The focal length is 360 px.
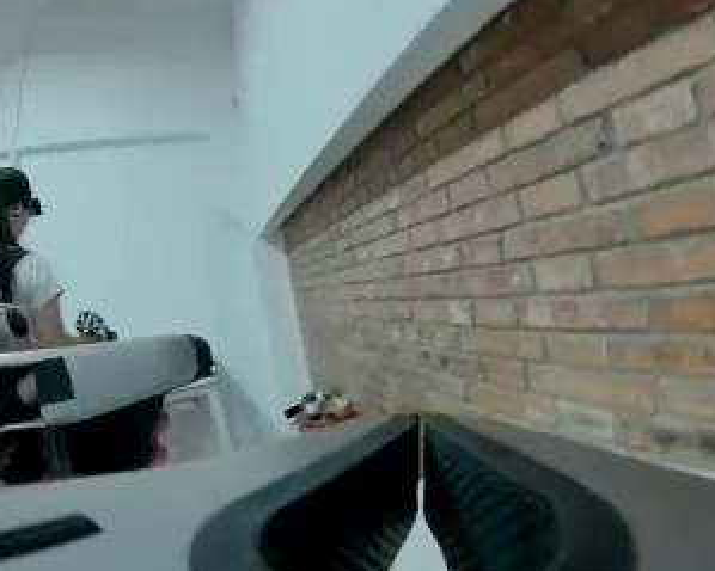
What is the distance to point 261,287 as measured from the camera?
2.115 metres

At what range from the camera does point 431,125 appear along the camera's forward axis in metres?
0.687

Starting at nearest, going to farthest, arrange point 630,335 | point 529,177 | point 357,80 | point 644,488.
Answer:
1. point 644,488
2. point 630,335
3. point 529,177
4. point 357,80

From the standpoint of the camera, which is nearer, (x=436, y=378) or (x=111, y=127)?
(x=436, y=378)

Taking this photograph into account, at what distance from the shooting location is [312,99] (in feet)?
2.946

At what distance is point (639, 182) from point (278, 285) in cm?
196.3

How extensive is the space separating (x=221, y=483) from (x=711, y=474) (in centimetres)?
54.8

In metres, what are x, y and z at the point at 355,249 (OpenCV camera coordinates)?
(-0.009, -0.115, 1.167)

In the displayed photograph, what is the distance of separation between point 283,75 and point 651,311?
1.249 meters

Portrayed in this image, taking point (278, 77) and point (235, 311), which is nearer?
point (278, 77)

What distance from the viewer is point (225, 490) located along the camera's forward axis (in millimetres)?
75

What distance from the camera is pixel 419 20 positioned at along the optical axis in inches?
17.33

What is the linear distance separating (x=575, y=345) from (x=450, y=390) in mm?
379

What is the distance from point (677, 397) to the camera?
1.115 feet

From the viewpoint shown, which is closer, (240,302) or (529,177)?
(529,177)

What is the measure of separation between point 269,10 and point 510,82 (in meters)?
1.244

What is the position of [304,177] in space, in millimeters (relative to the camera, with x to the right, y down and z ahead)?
(-175, -341, 1134)

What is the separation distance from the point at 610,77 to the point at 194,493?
526mm

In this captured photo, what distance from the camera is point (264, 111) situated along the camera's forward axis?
1450mm

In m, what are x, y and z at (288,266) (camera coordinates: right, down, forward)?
(-0.408, -0.108, 2.140)

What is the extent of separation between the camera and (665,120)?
0.949 feet

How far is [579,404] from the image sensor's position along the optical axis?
484 mm

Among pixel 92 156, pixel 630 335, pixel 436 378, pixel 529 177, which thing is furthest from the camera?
pixel 92 156
